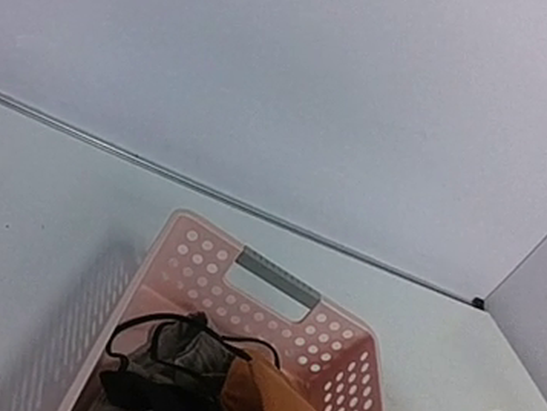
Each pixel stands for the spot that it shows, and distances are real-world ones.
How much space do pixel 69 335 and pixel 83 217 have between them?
14.5 cm

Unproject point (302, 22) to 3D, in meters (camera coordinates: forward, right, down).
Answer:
(0.615, 0.037, -0.224)

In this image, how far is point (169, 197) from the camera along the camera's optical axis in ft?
1.936

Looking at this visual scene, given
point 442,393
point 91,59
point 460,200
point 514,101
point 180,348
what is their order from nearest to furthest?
point 180,348 < point 91,59 < point 442,393 < point 514,101 < point 460,200

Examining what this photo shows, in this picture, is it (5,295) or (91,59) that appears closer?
(5,295)

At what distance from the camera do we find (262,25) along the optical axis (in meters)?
0.605

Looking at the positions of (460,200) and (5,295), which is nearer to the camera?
(5,295)

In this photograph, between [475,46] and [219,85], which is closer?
[219,85]

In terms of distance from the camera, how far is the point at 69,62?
0.567 m

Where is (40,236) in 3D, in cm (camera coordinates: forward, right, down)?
(40.8, -19.4, 2.7)

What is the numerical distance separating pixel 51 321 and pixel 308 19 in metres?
0.458

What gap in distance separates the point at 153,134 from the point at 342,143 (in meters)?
0.263

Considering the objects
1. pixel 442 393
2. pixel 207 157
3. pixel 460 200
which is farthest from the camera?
pixel 460 200

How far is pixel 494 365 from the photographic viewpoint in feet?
2.613

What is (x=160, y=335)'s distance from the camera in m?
0.391

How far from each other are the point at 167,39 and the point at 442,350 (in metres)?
0.563

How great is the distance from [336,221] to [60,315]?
0.527m

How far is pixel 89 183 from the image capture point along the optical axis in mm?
513

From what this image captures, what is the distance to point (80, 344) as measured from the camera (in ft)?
1.149

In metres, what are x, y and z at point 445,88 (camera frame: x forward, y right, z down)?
(0.724, 0.251, -0.169)

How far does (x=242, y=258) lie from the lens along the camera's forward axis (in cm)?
42.5

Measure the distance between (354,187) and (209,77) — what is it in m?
0.289

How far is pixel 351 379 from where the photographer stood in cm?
42.5
